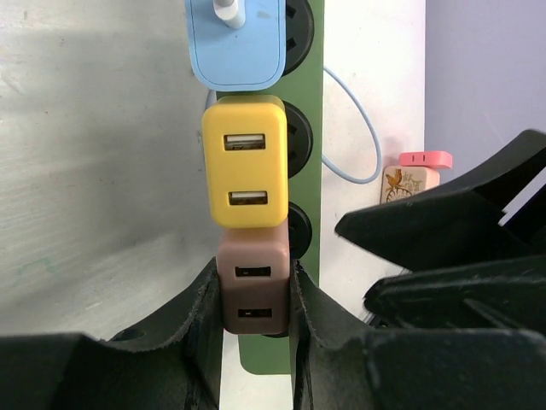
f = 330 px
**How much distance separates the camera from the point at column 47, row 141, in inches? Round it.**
approximately 6 inches

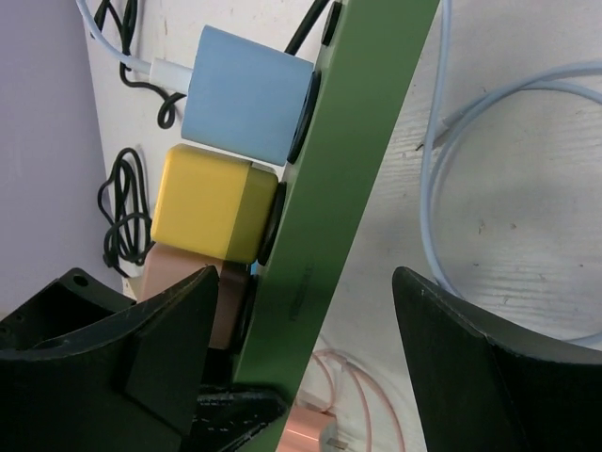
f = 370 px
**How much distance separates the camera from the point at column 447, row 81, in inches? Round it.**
approximately 7 inches

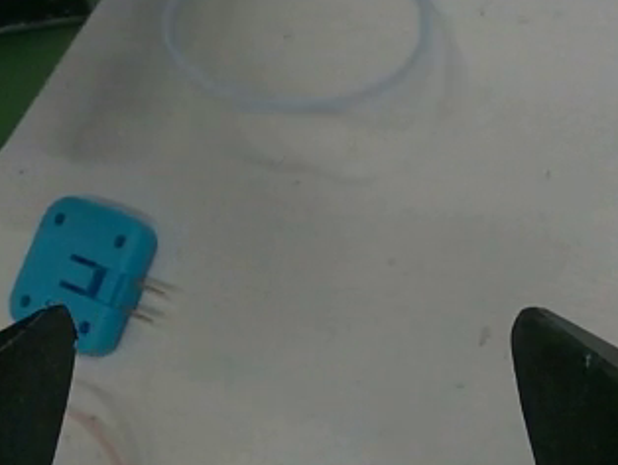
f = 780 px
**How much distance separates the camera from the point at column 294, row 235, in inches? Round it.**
approximately 13 inches

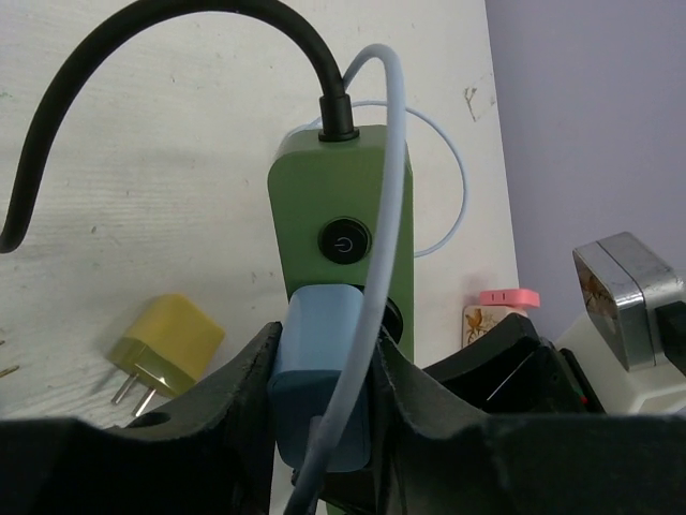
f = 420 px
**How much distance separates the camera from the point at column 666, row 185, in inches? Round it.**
approximately 21 inches

